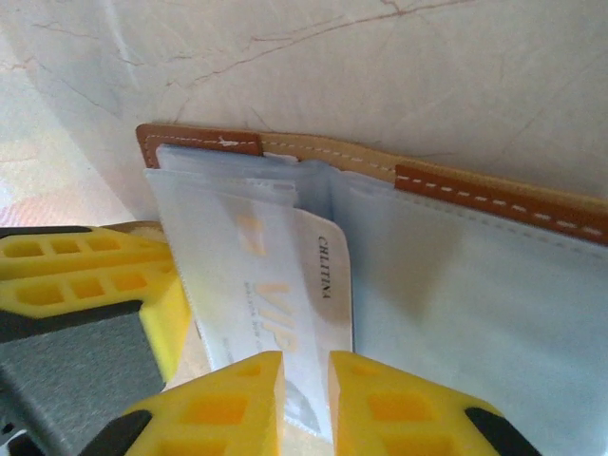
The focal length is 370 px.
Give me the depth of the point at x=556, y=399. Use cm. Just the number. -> 7.8
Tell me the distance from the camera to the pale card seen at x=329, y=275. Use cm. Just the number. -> 9.1
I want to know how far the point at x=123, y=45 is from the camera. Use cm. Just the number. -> 12.1
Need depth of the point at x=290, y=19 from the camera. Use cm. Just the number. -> 8.3
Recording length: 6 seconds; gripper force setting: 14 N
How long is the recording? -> The recording is 6 seconds long.
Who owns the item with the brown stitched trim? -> The photo can't show who owns it, so I can't tell.
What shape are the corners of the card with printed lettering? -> The card's visible corner is rounded.
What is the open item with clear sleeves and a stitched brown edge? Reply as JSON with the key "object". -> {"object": "card holder"}
